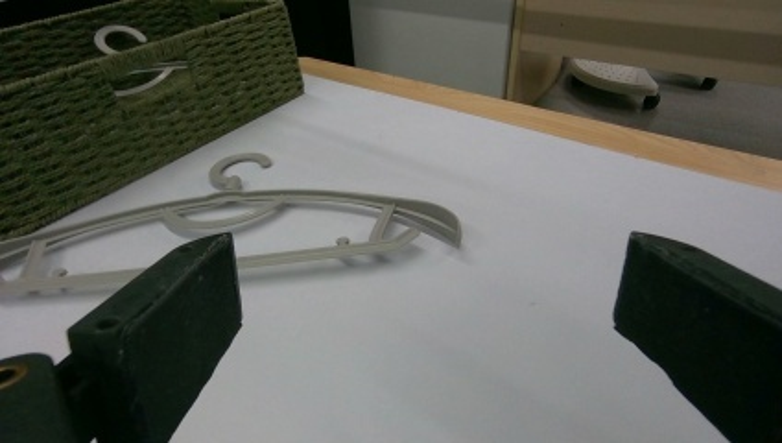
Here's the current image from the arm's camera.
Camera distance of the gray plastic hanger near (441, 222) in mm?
Approximately 323 mm.
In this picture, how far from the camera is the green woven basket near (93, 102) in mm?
Approximately 381 mm.
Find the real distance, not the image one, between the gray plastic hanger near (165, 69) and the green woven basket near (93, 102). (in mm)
Approximately 85 mm.
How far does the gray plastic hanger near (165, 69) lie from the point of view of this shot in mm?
Approximately 435 mm.
